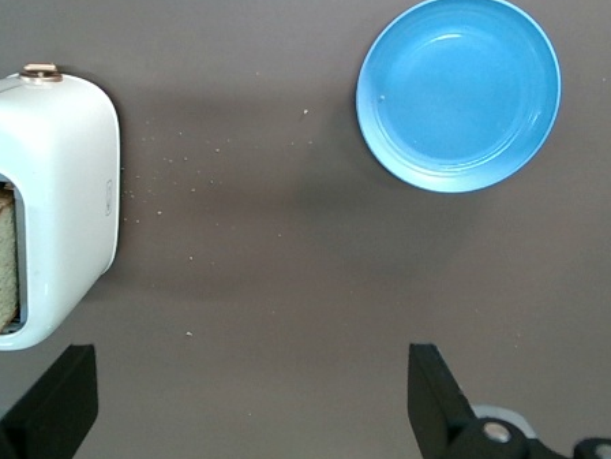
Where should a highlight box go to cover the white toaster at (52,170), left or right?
Left
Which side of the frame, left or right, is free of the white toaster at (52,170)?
Right
